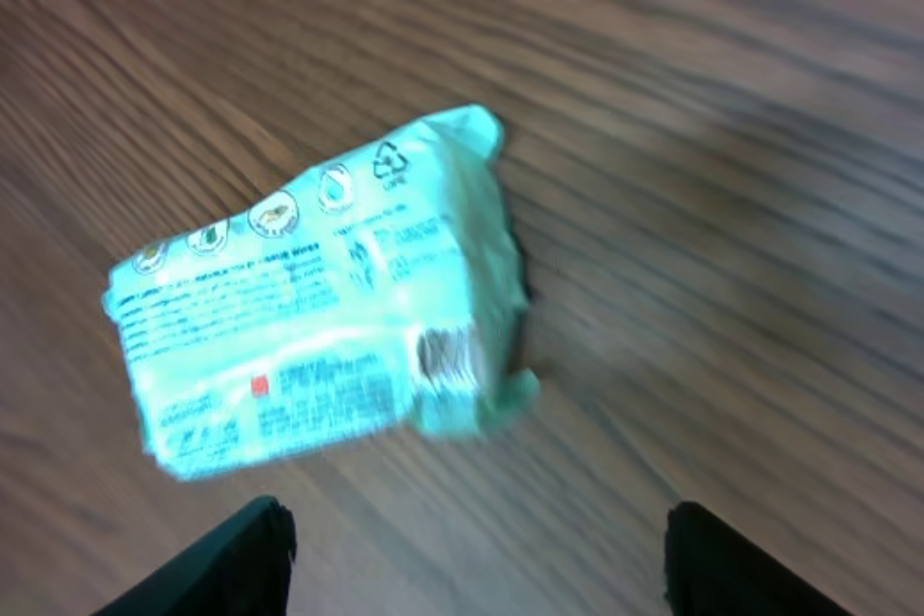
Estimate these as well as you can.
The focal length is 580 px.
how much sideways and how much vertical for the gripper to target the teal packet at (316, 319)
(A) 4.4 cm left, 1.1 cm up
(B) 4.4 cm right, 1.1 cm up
(A) 4.4 cm left, 1.1 cm up
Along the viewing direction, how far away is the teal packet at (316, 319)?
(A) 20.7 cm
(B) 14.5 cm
(B) 14.5 cm
